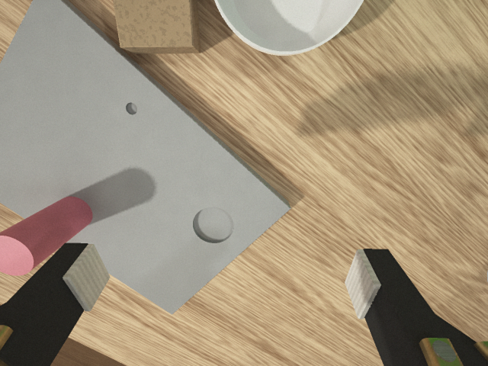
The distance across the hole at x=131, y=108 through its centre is 8 millimetres.
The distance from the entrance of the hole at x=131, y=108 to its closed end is 3 millimetres.
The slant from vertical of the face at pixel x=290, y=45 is 36 degrees.
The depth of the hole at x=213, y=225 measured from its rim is 4 millimetres.
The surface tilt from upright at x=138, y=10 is 90 degrees.
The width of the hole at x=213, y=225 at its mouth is 34 millimetres.
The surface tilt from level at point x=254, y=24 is 0 degrees.
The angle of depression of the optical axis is 70 degrees.
